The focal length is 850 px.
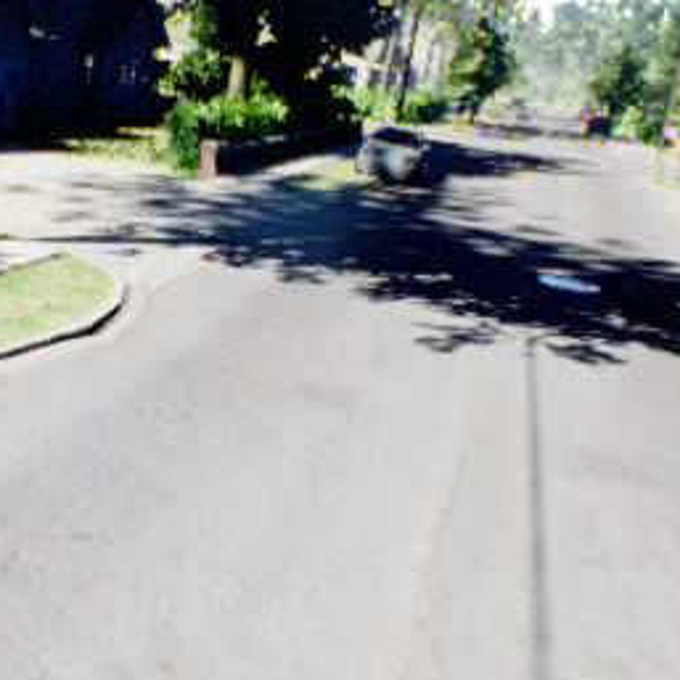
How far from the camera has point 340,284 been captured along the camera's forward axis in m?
13.8

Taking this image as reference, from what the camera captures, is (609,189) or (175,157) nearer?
(175,157)

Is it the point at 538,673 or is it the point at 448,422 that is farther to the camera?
the point at 448,422

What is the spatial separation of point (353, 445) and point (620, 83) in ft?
213

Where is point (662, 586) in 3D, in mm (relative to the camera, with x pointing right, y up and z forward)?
(2292, -1793, 6762)

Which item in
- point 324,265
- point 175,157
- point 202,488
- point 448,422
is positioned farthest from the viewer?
point 175,157

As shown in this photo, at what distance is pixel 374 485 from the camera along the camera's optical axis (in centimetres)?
741

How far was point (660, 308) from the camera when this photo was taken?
51.8ft

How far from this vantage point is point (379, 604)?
5.80 metres

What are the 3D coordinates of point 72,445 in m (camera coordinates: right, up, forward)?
(-2.31, -0.91, 7.01)

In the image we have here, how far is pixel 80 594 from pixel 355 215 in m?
15.7

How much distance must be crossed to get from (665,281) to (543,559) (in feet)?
41.6

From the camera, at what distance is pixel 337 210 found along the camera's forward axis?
20.5 m

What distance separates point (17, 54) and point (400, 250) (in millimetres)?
17181

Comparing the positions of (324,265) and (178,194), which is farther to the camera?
(178,194)

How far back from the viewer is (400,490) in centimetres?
741

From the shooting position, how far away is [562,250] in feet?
65.2

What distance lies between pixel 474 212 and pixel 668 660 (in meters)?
18.4

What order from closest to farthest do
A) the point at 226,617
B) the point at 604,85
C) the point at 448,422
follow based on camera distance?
the point at 226,617, the point at 448,422, the point at 604,85

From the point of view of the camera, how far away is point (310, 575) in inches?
234

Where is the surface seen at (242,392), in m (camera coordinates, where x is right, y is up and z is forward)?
(-1.07, -0.54, 8.83)

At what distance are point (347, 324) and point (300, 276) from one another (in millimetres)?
2383

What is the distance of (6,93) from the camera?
27815 millimetres
